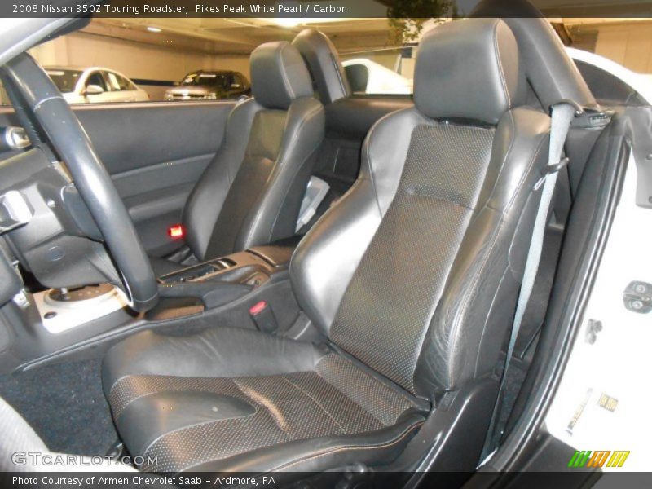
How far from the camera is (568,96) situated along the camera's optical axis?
1.17 m

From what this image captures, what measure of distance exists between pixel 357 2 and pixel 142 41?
560 cm

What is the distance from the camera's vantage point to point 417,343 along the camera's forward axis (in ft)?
4.02

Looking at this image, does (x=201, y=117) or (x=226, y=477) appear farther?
(x=201, y=117)

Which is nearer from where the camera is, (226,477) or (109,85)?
(226,477)

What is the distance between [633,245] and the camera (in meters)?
1.01

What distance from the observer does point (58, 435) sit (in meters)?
1.39

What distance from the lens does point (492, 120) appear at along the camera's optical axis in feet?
3.93

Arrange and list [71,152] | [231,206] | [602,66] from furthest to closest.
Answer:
[231,206], [602,66], [71,152]

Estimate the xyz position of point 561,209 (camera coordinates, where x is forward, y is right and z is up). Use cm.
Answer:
(135, 63, 10)

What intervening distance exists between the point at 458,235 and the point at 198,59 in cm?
812

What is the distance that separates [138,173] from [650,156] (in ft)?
6.54

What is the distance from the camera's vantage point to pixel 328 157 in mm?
2281

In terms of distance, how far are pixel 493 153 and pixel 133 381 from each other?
3.22ft

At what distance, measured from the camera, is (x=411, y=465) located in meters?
1.11

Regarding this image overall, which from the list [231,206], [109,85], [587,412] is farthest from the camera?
[109,85]

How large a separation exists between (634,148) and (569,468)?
0.66m

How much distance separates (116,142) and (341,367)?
4.80 ft

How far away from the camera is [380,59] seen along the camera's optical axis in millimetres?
2635

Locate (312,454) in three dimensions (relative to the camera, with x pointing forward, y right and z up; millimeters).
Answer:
(902, -24, -375)

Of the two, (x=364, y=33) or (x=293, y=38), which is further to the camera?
(x=364, y=33)

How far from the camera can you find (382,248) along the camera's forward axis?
138 cm

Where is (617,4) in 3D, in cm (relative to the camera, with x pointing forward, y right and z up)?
(182, 105, 86)
